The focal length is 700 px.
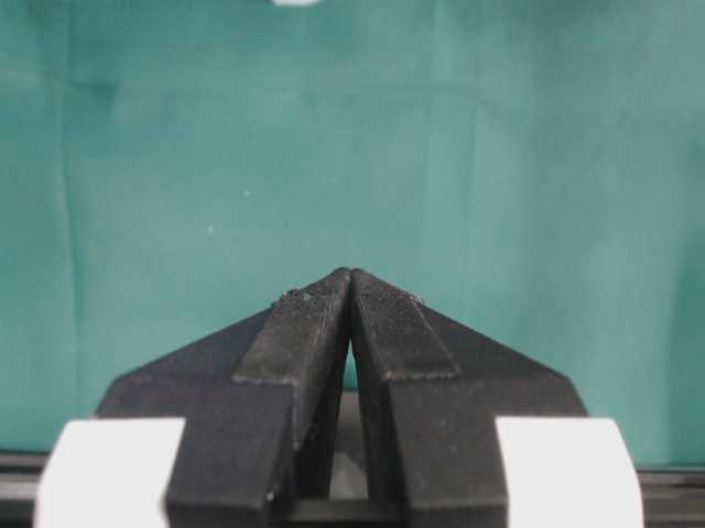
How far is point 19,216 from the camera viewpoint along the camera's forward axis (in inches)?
17.11

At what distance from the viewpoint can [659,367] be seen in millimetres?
465

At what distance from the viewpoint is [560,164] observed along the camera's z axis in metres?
0.437

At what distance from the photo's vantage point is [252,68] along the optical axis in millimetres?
421

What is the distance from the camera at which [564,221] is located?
17.47 inches

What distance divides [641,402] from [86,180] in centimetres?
38.9

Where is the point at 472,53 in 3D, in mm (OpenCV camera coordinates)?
(79, -125, 423)

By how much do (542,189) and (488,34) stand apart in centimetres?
10.1

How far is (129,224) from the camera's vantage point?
0.437 meters

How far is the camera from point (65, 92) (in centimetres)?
42.1

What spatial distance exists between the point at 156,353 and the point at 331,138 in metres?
0.178

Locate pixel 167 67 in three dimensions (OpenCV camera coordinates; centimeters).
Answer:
(-10.3, -11.5, 42.0)

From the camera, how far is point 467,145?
0.433 meters

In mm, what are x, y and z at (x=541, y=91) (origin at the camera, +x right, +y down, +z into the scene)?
(123, -103, 428)

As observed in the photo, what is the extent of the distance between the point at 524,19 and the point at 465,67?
4.5cm

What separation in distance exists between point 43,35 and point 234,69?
11.4 cm

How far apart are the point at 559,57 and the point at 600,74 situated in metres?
0.028

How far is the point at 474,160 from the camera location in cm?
43.5
